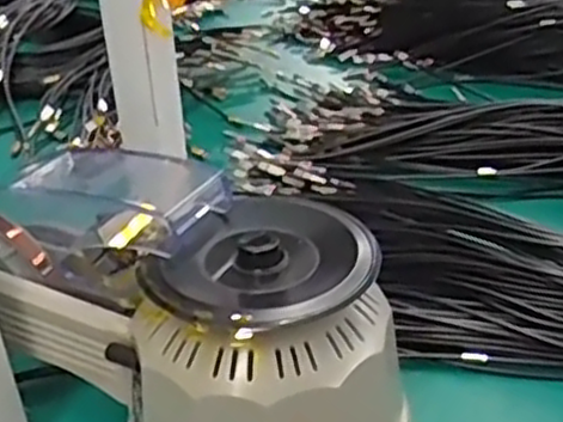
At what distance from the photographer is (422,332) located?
1.810 feet

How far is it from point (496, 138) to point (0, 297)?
1.613ft

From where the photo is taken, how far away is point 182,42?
3.399 ft

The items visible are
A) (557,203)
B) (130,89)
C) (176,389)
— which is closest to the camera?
(176,389)

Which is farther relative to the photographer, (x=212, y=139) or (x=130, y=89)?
(x=212, y=139)

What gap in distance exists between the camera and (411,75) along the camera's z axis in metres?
1.008

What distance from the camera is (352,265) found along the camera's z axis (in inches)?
15.73

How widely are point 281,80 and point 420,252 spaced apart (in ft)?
1.466

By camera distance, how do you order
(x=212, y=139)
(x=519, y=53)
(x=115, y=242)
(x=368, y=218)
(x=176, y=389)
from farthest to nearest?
1. (x=519, y=53)
2. (x=212, y=139)
3. (x=368, y=218)
4. (x=115, y=242)
5. (x=176, y=389)

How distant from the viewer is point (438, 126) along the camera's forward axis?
790 millimetres

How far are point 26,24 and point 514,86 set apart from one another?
0.592 m

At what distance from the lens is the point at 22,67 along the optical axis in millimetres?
992

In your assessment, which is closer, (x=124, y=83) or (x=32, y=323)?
(x=32, y=323)

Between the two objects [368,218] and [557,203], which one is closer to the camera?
[368,218]

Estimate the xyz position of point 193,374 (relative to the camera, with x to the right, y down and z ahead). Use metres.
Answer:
(-0.041, 0.078, 0.380)

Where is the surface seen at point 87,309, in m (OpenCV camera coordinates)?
(-0.103, 0.054, 0.446)

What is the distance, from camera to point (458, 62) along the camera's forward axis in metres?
1.047

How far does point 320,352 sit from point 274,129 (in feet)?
1.647

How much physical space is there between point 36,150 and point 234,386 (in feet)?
1.842

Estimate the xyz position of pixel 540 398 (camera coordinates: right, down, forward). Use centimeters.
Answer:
(17.5, 12.6, 51.4)

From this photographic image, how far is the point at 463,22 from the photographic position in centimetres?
104.5

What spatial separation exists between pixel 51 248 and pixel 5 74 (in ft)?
1.667

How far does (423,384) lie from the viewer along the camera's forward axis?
1.699ft
